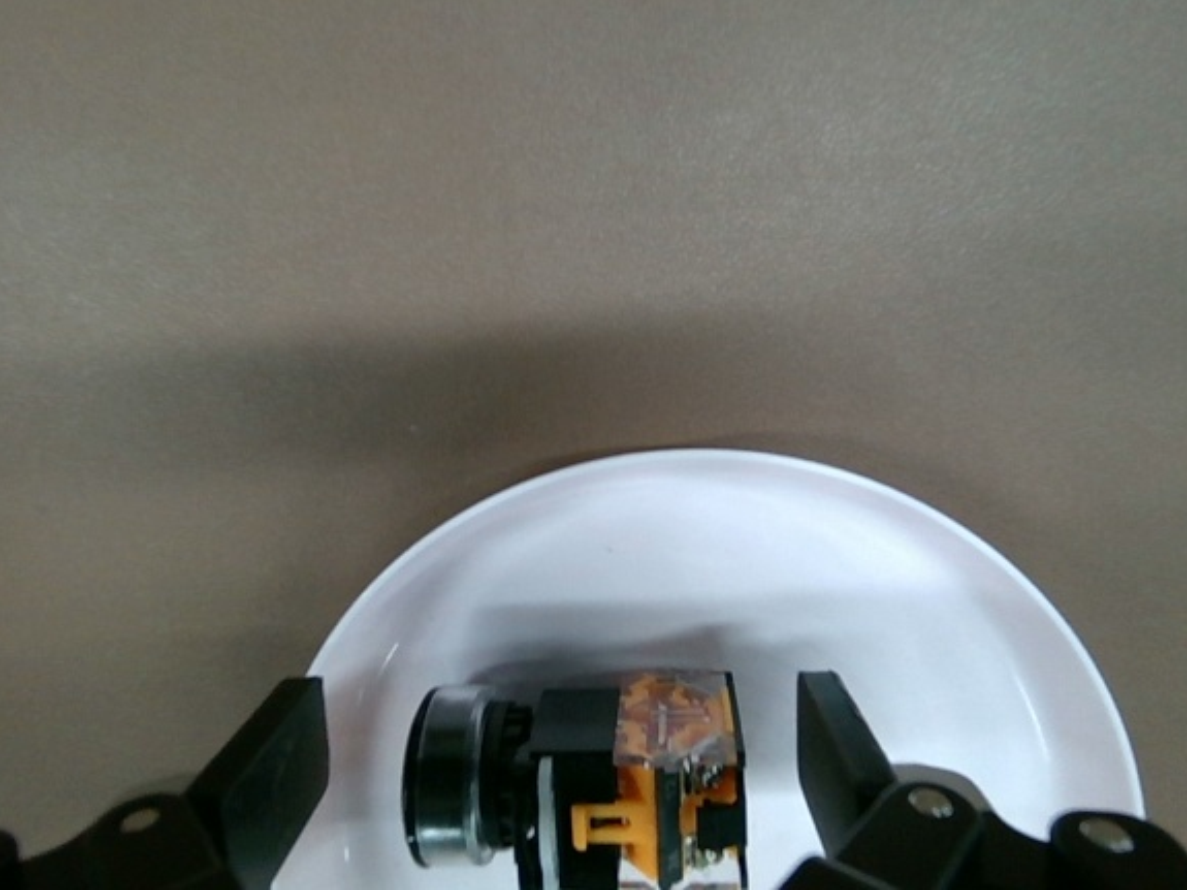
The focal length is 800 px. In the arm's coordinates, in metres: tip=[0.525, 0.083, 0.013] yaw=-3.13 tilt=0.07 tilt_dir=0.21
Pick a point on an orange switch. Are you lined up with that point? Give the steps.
Orange switch: at (579, 783)
Where the gripper would land: (570, 652)
Offset right in the image: about 0.005 m
Offset up in the image: about -0.011 m
Image right, in the arm's axes = (cos(yaw), sin(yaw)) = (cos(-3.13), sin(-3.13)) = (-1.000, -0.012)
Image up, in the arm's axes = (-sin(yaw), cos(yaw)) = (0.012, -1.000)
Move = offset right * image right + offset up * image up = 0.005 * (-1.000, -0.012) + (-0.011) * (0.012, -1.000) = (-0.005, 0.011) m
Target = tip + move = (0.525, 0.083) + (-0.005, 0.011) = (0.520, 0.094) m
Length of the move = sqrt((-0.005)^2 + 0.011^2) = 0.012 m
Lined up (within 0.02 m)? 0.012 < 0.02, so yes
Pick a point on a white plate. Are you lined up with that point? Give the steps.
White plate: at (775, 519)
Where the gripper would land: (570, 652)
Offset right in the image: about 0.044 m
Offset up in the image: about 0.033 m
Image right, in the arm's axes = (cos(yaw), sin(yaw)) = (cos(-3.13), sin(-3.13)) = (-1.000, -0.012)
Image up, in the arm's axes = (-sin(yaw), cos(yaw)) = (0.012, -1.000)
Move = offset right * image right + offset up * image up = 0.044 * (-1.000, -0.012) + 0.033 * (0.012, -1.000) = (-0.044, -0.034) m
Target = tip + move = (0.525, 0.083) + (-0.044, -0.034) = (0.481, 0.049) m
Length of the move = sqrt((-0.044)^2 + (-0.034)^2) = 0.056 m
Lined up (within 0.02 m)? 0.056 >= 0.02, so no
